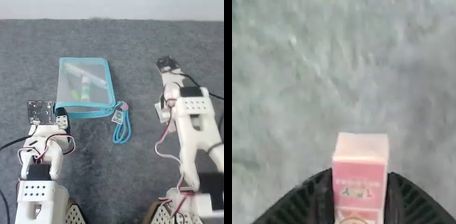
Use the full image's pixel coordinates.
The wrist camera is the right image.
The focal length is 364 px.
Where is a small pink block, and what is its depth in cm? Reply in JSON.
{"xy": [360, 175], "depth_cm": 11.7}
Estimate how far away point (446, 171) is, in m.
0.179
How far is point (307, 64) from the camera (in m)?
0.167
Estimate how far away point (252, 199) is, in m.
0.179
